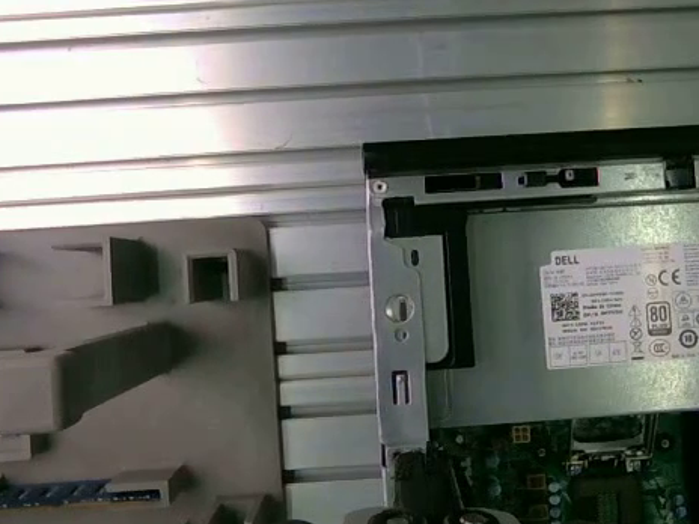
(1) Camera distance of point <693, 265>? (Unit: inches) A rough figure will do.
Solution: 8 in
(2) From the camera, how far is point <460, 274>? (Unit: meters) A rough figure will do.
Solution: 0.20 m
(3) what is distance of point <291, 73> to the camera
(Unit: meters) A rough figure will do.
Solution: 0.38 m
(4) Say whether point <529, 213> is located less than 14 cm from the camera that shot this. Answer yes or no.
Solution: No
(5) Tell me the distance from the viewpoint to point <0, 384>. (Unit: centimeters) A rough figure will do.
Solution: 24 cm
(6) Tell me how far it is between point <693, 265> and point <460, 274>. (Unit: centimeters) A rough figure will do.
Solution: 9 cm
